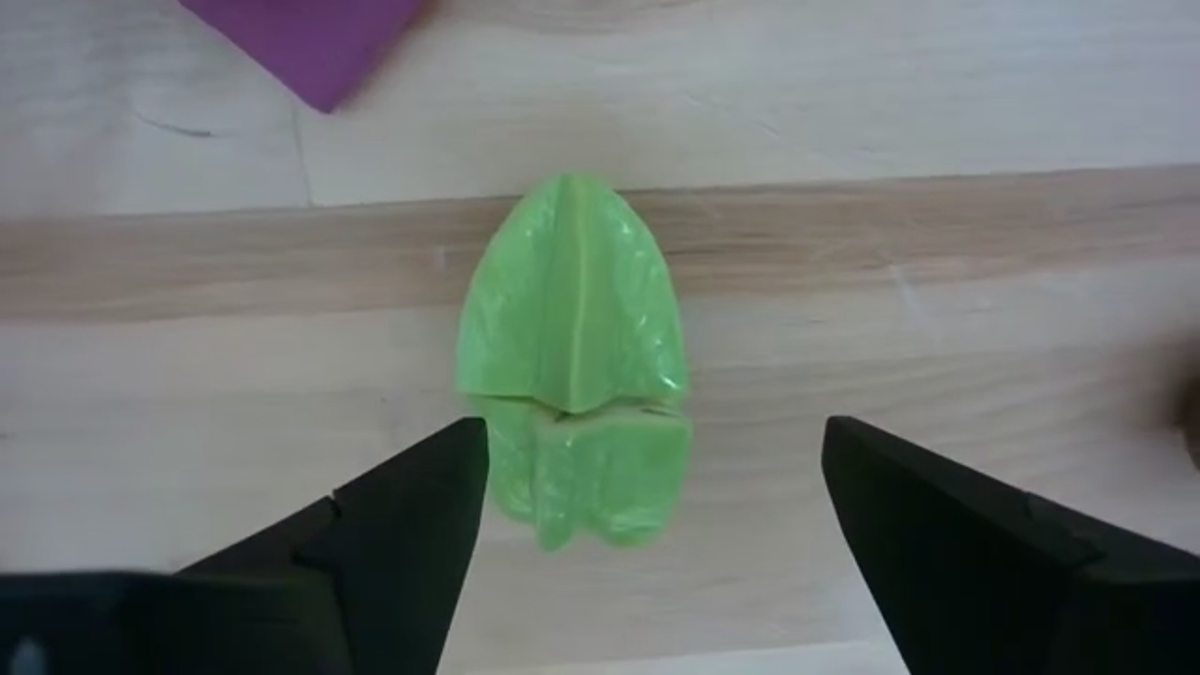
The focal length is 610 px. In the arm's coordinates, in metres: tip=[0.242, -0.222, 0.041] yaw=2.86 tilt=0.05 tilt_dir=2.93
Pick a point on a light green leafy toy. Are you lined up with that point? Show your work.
Light green leafy toy: pixel (572, 366)
Going straight down, the gripper lands at: (658, 439)
Error right in the picture: about -0.015 m
Error up in the picture: about 0.013 m
Picture right, in the arm's axes = (cos(yaw), sin(yaw)) = (cos(2.86), sin(2.86)) = (-0.961, 0.278)
Picture up, in the arm's axes = (-sin(yaw), cos(yaw)) = (-0.278, -0.961)
Move = error right * picture right + error up * picture up = -0.015 * (-0.961, 0.278) + 0.013 * (-0.278, -0.961) = (0.011, -0.017) m
Goal = tip + move = (0.242, -0.222) + (0.011, -0.017) = (0.253, -0.239) m
Distance to move = sqrt(0.011^2 + (-0.017)^2) = 0.02025 m
Lined up (within 0.02 m)? 0.02025 >= 0.02, so no
